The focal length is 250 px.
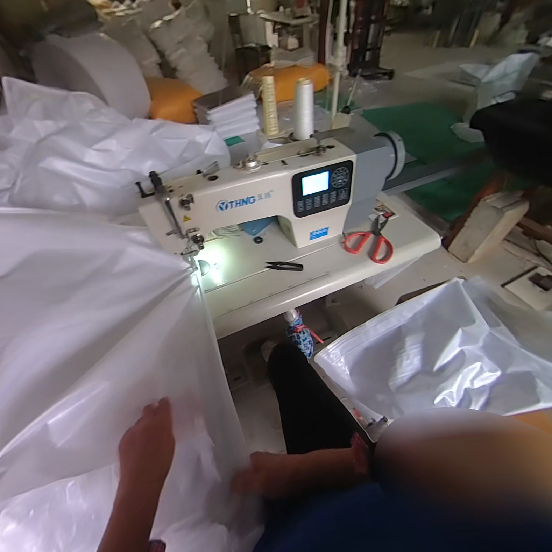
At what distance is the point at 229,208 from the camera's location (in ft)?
1.70

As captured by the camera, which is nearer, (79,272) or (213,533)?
(213,533)

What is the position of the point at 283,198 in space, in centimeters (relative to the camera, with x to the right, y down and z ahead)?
(1.7, -17.0, 54.3)

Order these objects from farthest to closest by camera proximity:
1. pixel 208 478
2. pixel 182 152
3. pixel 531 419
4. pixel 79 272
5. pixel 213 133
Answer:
1. pixel 213 133
2. pixel 182 152
3. pixel 531 419
4. pixel 79 272
5. pixel 208 478

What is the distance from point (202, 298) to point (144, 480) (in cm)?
33.6

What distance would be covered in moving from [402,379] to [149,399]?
25.50 inches

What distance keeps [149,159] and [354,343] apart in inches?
41.95

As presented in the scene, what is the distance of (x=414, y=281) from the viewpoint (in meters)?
1.57

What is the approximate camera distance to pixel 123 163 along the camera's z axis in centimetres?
95.9

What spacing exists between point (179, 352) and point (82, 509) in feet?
1.06

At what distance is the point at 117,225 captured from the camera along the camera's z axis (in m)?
0.63

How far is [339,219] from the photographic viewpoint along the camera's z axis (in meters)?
0.66

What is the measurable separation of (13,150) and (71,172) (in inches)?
22.13

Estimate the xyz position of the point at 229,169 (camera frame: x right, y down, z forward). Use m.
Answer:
(-0.097, -0.223, 0.517)

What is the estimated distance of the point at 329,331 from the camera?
1.29m

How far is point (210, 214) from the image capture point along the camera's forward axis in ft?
1.69

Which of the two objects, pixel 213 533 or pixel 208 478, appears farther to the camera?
pixel 208 478

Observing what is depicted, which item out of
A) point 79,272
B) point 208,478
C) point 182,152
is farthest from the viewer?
point 182,152

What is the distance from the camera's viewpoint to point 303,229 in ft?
2.11

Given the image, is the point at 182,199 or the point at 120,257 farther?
the point at 120,257

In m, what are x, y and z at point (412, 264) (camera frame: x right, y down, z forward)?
(0.879, -0.073, 1.585)

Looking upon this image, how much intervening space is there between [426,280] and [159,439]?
5.379 ft

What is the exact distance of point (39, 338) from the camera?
465 millimetres
